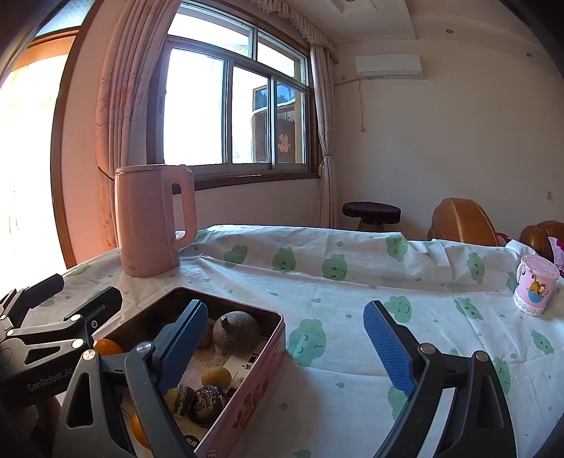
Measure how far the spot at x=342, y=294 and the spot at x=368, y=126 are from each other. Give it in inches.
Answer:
95.7 inches.
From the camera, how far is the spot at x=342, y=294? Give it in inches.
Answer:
12.3 inches.
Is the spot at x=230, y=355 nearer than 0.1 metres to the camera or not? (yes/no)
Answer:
No.
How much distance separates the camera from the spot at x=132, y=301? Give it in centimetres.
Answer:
27.4 centimetres.
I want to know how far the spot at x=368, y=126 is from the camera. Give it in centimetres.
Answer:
208.9 centimetres.
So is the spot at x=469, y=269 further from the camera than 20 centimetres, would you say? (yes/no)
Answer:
Yes.
